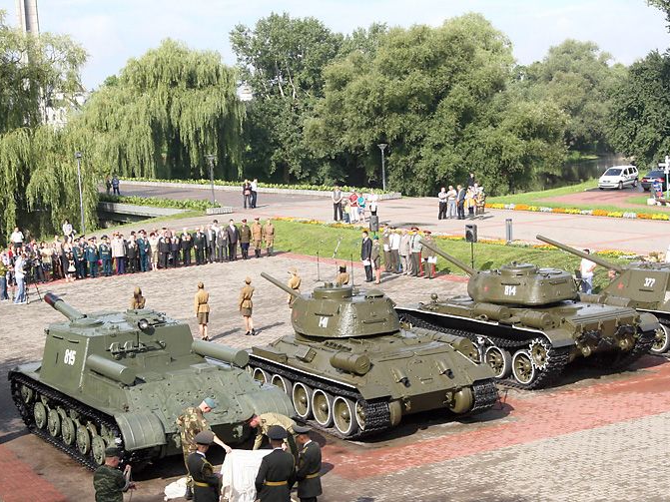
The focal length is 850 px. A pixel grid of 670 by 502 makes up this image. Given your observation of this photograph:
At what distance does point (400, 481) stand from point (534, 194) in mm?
42219

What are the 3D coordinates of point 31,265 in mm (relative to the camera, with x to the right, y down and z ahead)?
(-11140, 549, 30962)

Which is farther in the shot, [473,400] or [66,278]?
[66,278]

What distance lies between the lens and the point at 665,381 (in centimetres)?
1809

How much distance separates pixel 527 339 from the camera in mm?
18146

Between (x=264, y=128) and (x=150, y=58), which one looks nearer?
(x=150, y=58)

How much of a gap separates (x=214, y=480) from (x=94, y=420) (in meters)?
4.58

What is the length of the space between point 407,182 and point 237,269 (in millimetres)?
30197

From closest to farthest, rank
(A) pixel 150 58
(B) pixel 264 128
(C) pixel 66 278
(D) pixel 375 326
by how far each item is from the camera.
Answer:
1. (D) pixel 375 326
2. (C) pixel 66 278
3. (A) pixel 150 58
4. (B) pixel 264 128

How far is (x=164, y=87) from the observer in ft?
189

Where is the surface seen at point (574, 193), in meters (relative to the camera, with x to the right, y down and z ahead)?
(15.09, -3.65, 54.20)

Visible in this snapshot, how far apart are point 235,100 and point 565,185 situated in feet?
102

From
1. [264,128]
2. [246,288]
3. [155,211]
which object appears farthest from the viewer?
[264,128]

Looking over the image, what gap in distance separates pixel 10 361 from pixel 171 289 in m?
9.05

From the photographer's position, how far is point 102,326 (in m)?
15.1

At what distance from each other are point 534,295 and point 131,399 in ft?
30.5

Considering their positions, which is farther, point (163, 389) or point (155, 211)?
point (155, 211)

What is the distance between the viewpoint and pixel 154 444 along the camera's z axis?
12.4m

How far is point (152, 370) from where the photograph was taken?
14.5 meters

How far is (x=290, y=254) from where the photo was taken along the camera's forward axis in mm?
35148

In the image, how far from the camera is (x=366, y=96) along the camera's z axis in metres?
59.5

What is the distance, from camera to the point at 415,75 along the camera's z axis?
5675cm

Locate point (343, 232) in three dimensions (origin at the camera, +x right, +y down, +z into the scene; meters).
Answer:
(0.39, -0.82, 37.03)
